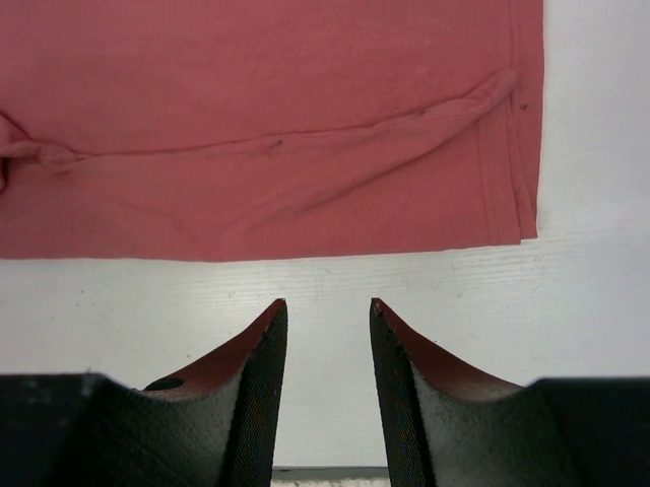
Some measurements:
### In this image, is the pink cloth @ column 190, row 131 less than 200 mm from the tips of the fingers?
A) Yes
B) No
B)

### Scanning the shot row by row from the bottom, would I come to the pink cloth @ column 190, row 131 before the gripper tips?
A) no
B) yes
A)

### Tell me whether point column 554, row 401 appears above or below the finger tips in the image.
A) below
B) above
A)

